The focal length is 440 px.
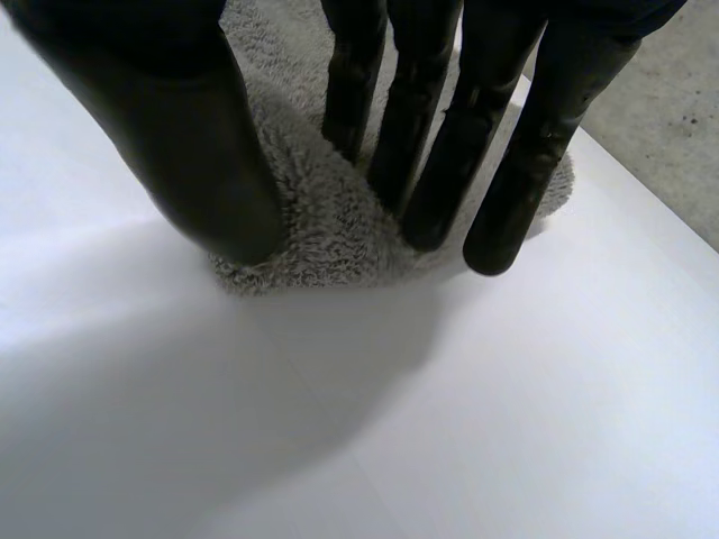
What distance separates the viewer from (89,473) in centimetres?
17.5

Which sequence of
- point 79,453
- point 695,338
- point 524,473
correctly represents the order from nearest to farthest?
point 79,453
point 524,473
point 695,338

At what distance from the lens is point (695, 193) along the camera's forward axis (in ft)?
1.619

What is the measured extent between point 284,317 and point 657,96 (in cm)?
50.9

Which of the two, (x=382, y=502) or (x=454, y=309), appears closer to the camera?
(x=382, y=502)

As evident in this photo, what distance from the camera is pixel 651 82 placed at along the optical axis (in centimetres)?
49.8

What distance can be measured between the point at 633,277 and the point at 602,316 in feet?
0.235

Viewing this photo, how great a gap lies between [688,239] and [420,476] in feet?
1.428

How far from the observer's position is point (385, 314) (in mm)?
266

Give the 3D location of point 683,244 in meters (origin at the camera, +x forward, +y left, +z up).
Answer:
(0.463, -0.346, 0.023)

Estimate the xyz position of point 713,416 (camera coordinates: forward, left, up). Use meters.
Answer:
(0.327, -0.267, -0.112)

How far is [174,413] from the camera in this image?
197 millimetres

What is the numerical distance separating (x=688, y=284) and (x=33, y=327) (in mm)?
508

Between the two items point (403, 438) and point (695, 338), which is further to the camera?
point (695, 338)

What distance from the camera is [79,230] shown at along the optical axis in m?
0.223

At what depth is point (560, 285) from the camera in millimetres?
342

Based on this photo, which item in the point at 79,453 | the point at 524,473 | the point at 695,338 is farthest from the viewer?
the point at 695,338

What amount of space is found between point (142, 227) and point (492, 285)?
0.751 ft

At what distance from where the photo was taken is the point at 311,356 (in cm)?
23.4

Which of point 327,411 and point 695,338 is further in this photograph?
point 695,338

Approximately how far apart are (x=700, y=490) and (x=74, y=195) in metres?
0.417

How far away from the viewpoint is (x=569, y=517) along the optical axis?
242 mm

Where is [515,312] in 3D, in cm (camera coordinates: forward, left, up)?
(30.9, -11.1, -3.3)
